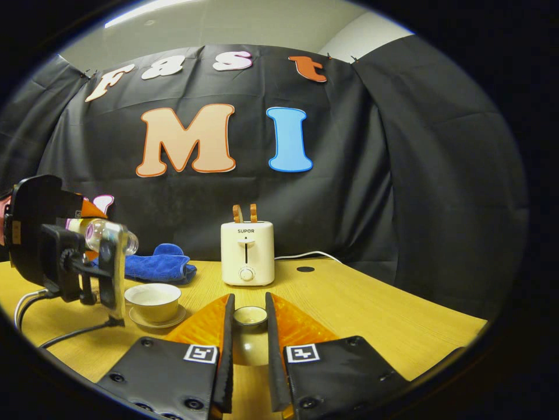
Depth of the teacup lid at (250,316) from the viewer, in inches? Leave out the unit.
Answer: 4.5
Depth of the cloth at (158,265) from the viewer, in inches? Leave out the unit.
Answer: 15.6
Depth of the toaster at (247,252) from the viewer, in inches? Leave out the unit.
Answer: 15.9
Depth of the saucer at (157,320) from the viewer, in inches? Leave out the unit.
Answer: 7.1
